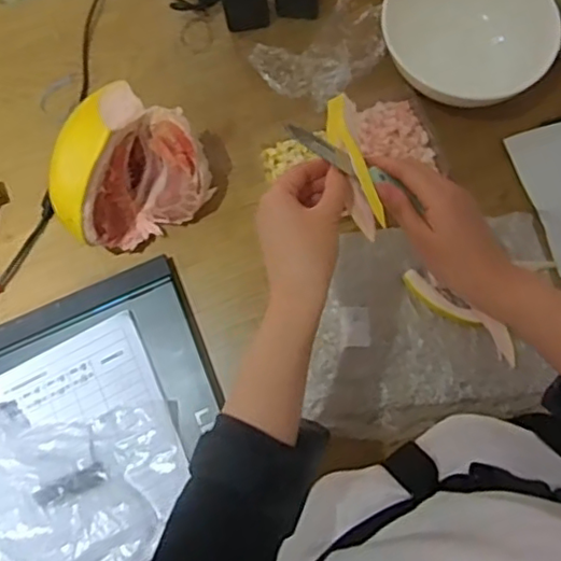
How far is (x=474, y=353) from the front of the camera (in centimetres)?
67.6

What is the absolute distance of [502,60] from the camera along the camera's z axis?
26.84 inches

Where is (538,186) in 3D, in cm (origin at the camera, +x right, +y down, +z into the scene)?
(29.4, -10.8, 70.1)

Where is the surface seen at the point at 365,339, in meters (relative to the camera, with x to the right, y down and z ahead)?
(0.090, 0.055, 0.682)

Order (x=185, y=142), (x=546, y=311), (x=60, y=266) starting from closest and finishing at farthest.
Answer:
(x=546, y=311) → (x=185, y=142) → (x=60, y=266)

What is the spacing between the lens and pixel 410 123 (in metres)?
0.694

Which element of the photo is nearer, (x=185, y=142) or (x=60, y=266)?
(x=185, y=142)

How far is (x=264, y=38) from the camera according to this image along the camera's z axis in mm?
758

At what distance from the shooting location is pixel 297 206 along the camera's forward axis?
17.79 inches

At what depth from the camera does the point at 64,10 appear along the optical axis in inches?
30.67

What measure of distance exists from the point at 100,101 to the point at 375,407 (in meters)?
0.404

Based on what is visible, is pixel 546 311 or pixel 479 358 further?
pixel 479 358

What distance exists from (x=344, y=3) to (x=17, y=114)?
43.0cm

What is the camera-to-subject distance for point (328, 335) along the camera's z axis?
2.221ft

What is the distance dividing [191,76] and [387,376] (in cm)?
41.8

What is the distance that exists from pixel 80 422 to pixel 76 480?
0.051 m

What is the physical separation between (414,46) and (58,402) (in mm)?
554

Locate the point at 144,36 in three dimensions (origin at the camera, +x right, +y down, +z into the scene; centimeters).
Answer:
(-17.4, -31.4, 77.0)

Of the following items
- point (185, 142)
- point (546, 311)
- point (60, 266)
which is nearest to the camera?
point (546, 311)

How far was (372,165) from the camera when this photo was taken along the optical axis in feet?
1.600

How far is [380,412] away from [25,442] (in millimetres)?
336

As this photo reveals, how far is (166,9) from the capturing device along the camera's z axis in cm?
77.5
